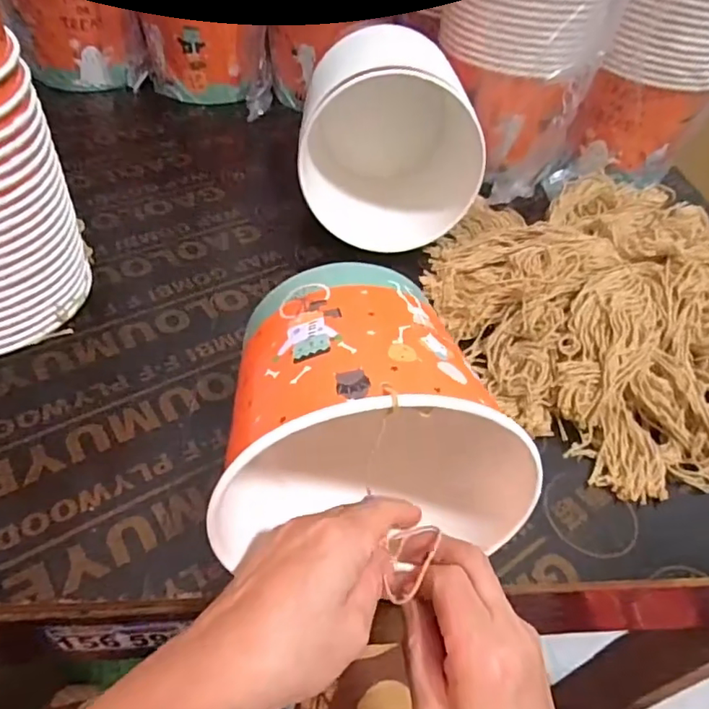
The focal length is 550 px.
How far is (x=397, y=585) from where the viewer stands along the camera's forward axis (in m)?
0.314

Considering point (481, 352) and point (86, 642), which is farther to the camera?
point (481, 352)

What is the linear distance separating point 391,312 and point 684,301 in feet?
0.978

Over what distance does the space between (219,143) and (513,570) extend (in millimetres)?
577

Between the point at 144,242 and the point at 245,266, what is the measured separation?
0.109 m

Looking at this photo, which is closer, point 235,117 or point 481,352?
point 481,352

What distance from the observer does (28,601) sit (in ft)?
1.014

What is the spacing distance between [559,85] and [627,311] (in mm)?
242

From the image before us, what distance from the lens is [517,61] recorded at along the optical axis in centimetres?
52.3

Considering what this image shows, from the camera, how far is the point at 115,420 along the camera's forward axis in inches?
15.59

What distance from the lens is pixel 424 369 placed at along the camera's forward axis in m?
0.250

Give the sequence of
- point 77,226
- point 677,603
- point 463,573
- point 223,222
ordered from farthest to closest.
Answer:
point 677,603 > point 223,222 > point 77,226 > point 463,573

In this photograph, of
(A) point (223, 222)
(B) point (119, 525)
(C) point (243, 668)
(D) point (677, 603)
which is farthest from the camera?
(D) point (677, 603)

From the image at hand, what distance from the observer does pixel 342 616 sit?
240mm

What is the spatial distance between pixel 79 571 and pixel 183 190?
422 mm

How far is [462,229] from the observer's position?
577 mm

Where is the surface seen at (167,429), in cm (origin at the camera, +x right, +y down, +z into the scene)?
(-13.3, 5.4, 39.3)

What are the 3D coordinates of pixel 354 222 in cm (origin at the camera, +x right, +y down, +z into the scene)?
(0.0, -12.8, 53.2)

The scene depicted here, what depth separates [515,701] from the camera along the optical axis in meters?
0.254

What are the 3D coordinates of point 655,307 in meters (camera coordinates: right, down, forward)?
(0.244, -0.038, 0.447)

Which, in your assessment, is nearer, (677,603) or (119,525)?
(119,525)

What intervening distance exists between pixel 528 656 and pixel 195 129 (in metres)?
0.669

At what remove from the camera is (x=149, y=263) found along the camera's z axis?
20.34 inches
